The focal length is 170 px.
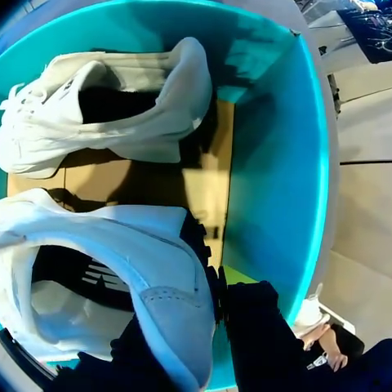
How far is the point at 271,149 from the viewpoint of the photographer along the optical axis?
0.12 meters

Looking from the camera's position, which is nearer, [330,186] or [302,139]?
[302,139]

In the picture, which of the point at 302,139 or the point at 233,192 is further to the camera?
the point at 233,192

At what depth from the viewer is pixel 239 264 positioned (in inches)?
6.27

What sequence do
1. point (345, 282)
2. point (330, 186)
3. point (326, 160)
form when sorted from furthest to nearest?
1. point (345, 282)
2. point (330, 186)
3. point (326, 160)

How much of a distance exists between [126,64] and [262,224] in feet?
0.57

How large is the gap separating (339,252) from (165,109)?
1476mm

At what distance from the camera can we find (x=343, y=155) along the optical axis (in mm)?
830

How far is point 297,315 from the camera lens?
7.9cm

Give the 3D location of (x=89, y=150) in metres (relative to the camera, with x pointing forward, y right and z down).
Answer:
(0.178, -0.131, -0.056)

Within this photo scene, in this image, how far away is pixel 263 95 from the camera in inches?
5.16

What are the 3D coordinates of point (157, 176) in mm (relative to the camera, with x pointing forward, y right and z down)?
(193, -44, -22)

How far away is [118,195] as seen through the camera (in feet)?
0.61

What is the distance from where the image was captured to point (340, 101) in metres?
1.03

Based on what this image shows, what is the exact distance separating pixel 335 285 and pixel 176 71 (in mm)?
1465

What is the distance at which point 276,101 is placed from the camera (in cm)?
11.2

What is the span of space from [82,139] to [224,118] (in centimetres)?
16.5
